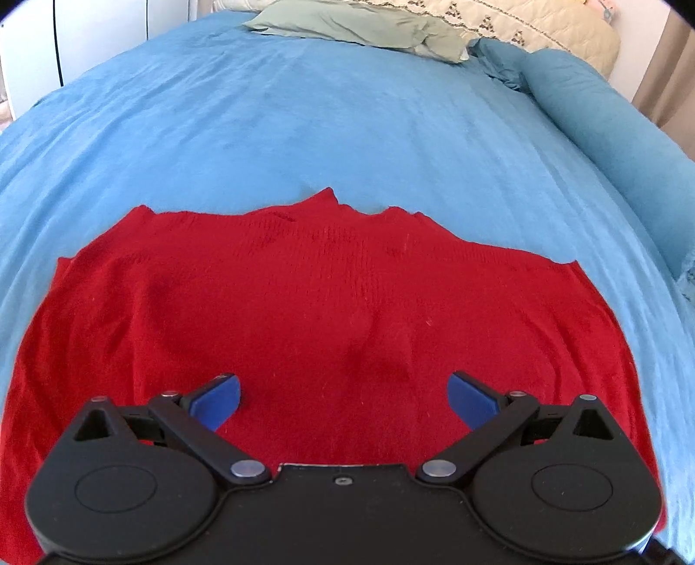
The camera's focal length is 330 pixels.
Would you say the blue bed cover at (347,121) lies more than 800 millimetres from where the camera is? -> No
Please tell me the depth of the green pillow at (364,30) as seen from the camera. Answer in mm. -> It's roughly 690 millimetres from the lens.
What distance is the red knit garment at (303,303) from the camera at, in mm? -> About 202 millimetres.
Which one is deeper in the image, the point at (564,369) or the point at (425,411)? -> The point at (564,369).
